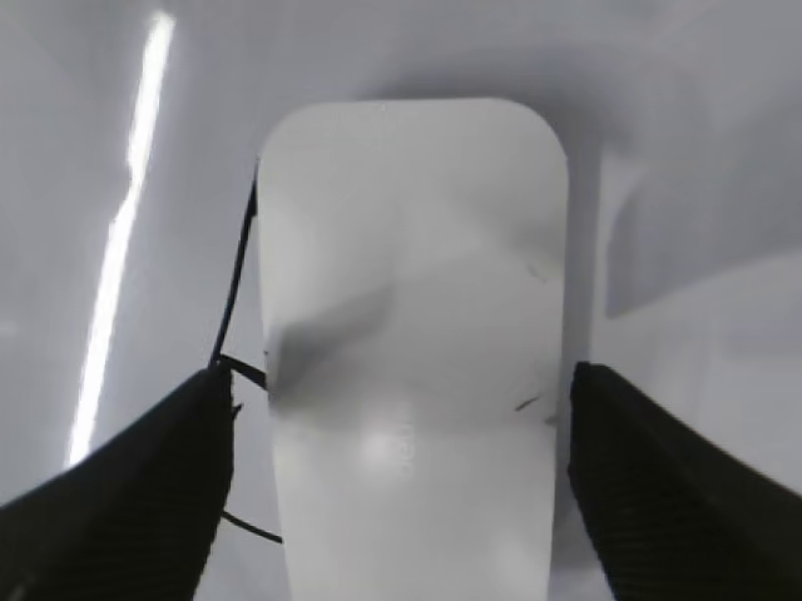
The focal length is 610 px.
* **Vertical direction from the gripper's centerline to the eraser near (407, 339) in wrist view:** Up
